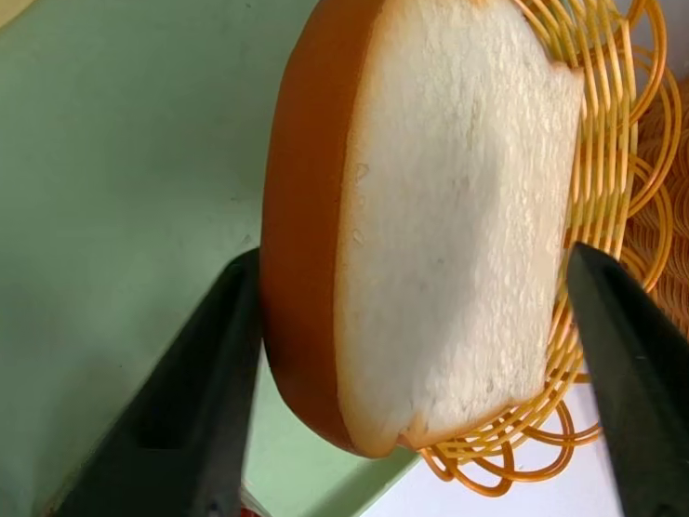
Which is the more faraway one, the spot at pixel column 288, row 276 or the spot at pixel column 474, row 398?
spot at pixel column 474, row 398

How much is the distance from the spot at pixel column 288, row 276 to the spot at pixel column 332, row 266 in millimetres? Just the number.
9

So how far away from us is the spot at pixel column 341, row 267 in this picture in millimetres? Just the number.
100

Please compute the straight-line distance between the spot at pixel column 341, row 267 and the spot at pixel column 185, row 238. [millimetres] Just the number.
94

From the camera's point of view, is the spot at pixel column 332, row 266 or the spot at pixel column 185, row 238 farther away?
spot at pixel column 185, row 238

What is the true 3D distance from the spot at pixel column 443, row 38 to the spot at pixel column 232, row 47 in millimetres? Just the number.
82

